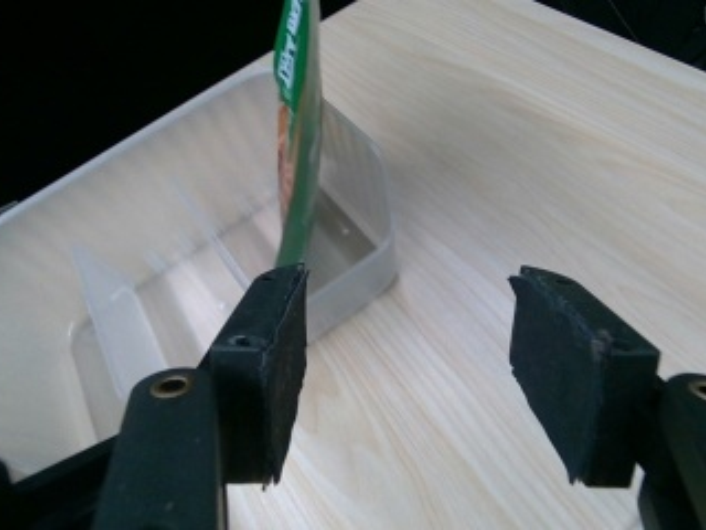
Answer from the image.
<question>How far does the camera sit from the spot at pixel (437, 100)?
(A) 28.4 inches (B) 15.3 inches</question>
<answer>B</answer>
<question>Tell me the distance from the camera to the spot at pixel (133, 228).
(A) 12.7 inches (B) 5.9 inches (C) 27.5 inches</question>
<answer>A</answer>
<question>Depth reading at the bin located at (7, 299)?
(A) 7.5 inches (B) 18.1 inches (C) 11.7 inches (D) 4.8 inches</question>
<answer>C</answer>
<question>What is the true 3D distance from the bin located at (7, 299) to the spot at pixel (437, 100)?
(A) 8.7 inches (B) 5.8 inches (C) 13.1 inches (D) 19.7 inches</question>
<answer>C</answer>
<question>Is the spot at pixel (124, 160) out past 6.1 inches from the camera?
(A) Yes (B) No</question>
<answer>A</answer>
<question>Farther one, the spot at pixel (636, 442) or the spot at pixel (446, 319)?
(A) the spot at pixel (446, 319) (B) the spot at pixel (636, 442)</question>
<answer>A</answer>
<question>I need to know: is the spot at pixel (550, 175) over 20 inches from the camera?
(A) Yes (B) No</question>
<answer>B</answer>
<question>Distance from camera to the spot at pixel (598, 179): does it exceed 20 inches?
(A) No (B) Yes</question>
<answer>A</answer>
